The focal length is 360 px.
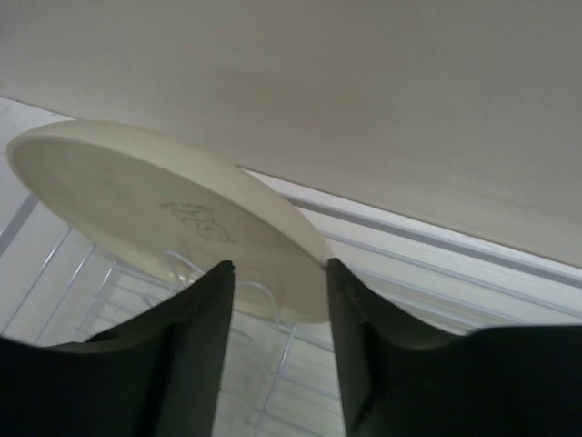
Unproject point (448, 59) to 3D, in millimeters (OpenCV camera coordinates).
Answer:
(81, -84, 184)

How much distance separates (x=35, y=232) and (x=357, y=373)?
0.388 meters

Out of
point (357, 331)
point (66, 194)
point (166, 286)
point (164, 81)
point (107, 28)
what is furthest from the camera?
point (166, 286)

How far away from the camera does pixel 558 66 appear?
167 mm

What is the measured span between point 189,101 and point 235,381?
232 millimetres

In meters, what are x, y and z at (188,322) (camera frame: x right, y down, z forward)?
(-0.025, 0.025, 0.087)

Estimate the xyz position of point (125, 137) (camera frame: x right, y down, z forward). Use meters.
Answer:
(-0.060, -0.030, 0.130)

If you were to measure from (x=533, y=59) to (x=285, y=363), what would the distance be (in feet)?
0.826

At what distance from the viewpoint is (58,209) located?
0.210 meters

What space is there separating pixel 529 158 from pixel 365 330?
20.6 centimetres

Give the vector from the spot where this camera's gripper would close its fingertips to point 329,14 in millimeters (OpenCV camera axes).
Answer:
(25, -128, 38)

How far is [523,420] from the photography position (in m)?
0.029

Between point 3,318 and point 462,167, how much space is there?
0.409m

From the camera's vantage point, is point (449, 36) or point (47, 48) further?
point (47, 48)

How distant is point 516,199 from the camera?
258 mm

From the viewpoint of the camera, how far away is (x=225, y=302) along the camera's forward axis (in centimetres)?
12.8

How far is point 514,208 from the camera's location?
26.7 cm

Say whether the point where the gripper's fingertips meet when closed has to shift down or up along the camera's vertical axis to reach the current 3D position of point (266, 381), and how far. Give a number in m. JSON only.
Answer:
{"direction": "down", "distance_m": 0.107}

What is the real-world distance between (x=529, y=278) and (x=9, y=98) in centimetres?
60.7

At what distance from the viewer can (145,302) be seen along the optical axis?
0.317 m

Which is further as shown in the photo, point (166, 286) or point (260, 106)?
point (166, 286)

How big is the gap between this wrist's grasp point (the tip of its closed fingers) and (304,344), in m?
0.163

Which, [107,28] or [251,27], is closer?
[251,27]

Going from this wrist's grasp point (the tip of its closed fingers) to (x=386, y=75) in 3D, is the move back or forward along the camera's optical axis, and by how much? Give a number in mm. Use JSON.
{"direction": "forward", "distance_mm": 59}

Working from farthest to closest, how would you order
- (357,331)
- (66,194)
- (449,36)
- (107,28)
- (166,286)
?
(166,286) > (107,28) > (66,194) > (449,36) > (357,331)

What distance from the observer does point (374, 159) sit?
0.280m

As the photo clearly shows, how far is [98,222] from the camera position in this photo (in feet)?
0.737
